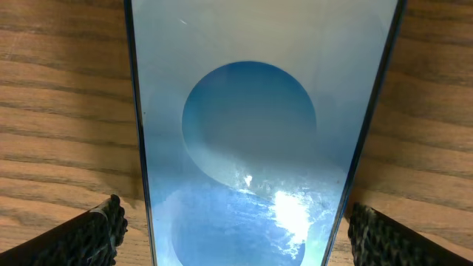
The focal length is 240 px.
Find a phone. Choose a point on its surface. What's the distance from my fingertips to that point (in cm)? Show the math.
Where the fingertips would meet: at (236, 218), depth ≈ 9.5 cm
Phone: at (259, 71), depth ≈ 7.2 cm
Forward = object depth − fingertip depth = 7.2 − 9.5 = -2.3 cm
Right of the fingertips ≈ 0.7 cm
Down from the fingertips ≈ -5.2 cm
Distance = √(forward² + right² + down²) = √((-2.3)² + 0.7² + (-5.2)²) = 5.7 cm
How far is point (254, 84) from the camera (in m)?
0.074
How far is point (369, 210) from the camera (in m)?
0.088
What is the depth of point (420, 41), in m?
0.073
